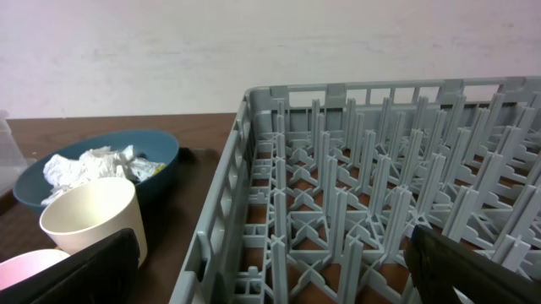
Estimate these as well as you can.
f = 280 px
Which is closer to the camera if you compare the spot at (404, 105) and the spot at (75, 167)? The spot at (75, 167)
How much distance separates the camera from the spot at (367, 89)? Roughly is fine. 441mm
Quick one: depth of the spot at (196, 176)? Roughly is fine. 414mm
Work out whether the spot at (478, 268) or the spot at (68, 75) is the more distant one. The spot at (68, 75)
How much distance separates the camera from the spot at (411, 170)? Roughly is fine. 343mm
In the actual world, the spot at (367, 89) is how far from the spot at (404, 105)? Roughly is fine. 64mm
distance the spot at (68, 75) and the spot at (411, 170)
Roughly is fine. 698mm
